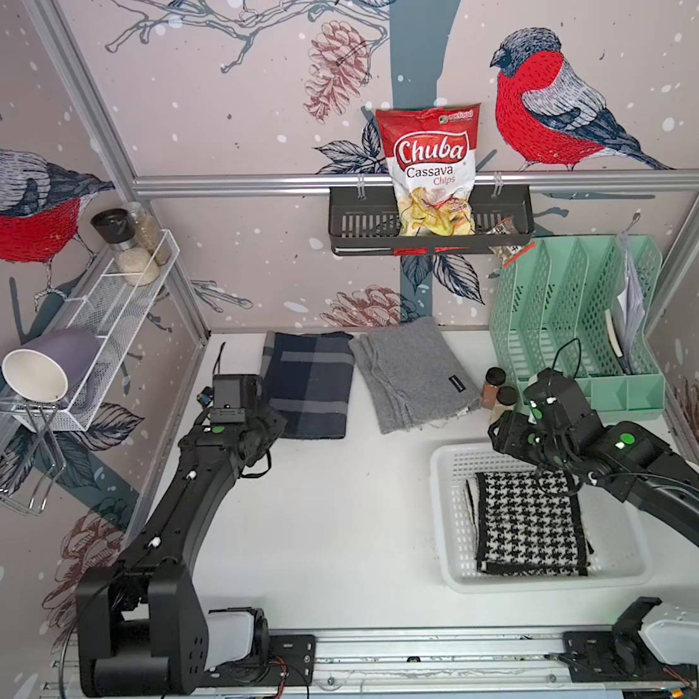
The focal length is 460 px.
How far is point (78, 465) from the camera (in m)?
0.83
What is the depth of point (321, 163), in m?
0.96
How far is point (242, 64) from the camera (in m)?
0.81
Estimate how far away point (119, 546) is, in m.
0.92
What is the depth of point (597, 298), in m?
1.12
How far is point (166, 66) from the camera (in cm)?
79.6
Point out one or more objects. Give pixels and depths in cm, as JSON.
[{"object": "grey folded scarf", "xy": [411, 374], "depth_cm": 108.8}, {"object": "black white houndstooth scarf", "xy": [529, 522], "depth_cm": 83.2}, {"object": "purple paper cup", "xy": [43, 369], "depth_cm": 61.9}, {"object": "red cassava chips bag", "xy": [430, 151], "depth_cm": 81.8}, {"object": "orange spice jar", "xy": [494, 378], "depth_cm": 100.7}, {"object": "black lid jar on shelf", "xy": [113, 225], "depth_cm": 79.4}]
